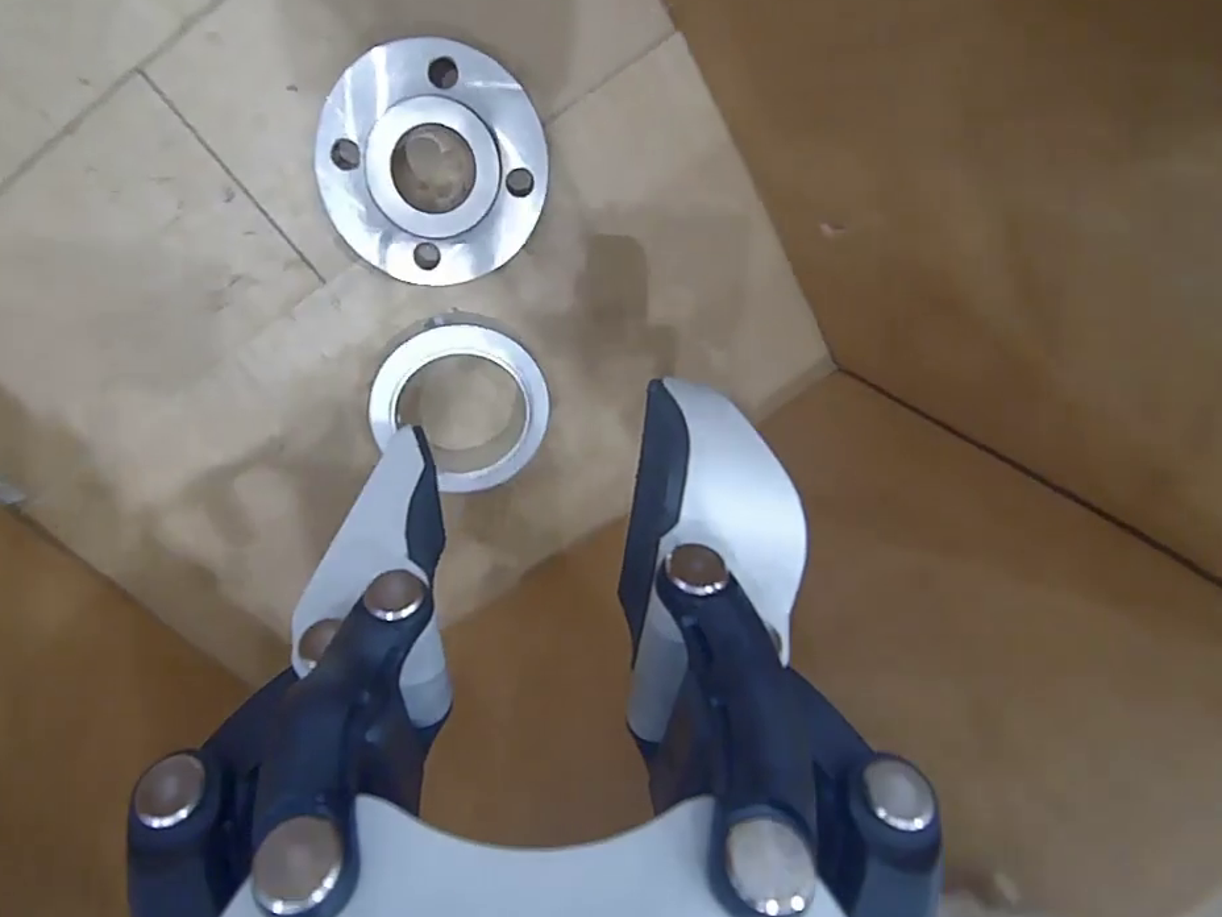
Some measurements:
[request] How broad is the round metal flange at column 427, row 84, in meters? Tell me briefly.
[reply] I'd estimate 0.057 m.
[request] Find the distance between the round metal flange at column 427, row 84 and the camera. (Unit: meters) Tell me briefly.
[reply] About 0.149 m from the camera.
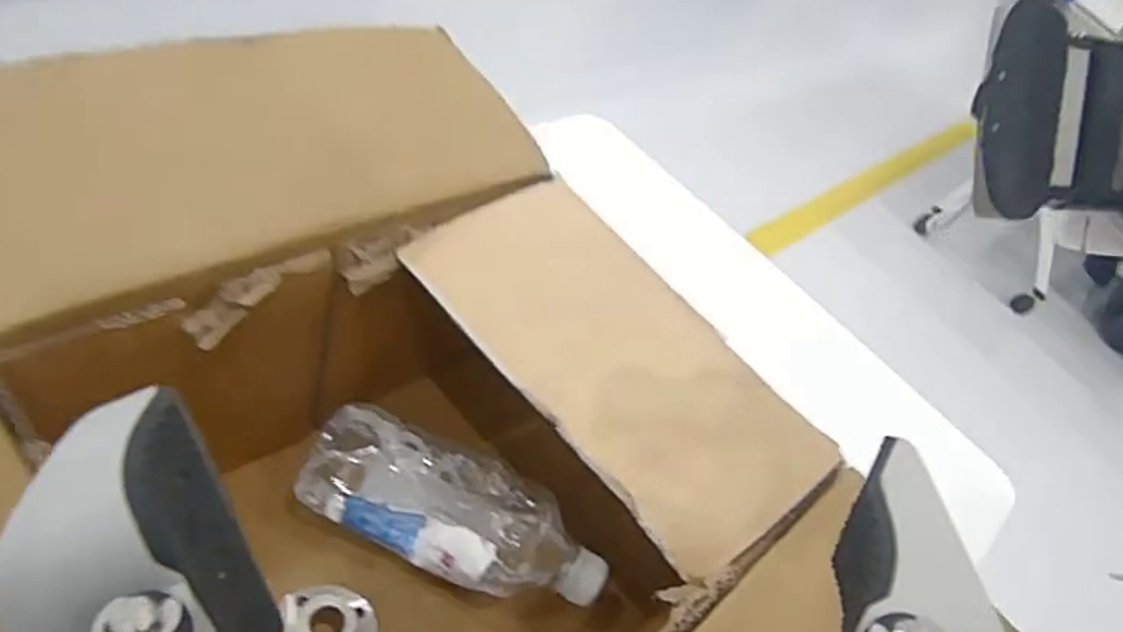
[request] How broad is the bottle, in meters? Tell me briefly.
[reply] I'd estimate 0.077 m.
[request] Find the distance between the bottle and the camera. (Unit: meters) Tell me briefly.
[reply] About 0.404 m from the camera.
